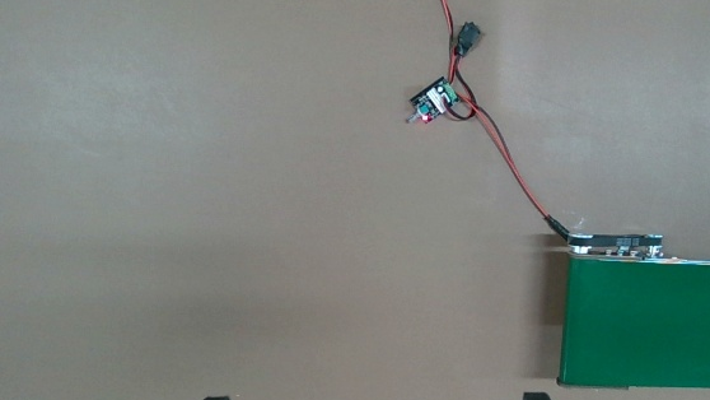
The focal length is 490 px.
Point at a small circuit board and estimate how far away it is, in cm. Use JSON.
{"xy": [430, 102], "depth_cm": 59.3}
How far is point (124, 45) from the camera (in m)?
0.58
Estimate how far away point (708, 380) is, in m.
0.57
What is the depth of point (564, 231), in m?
0.62
